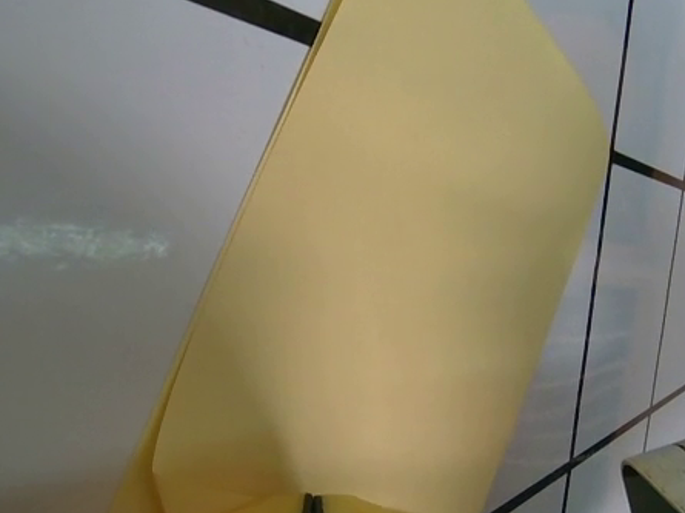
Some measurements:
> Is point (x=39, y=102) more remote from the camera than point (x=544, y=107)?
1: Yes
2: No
2: No
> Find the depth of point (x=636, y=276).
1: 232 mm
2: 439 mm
1: 232 mm
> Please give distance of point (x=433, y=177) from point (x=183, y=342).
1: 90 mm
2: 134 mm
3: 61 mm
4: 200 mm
3: 61 mm
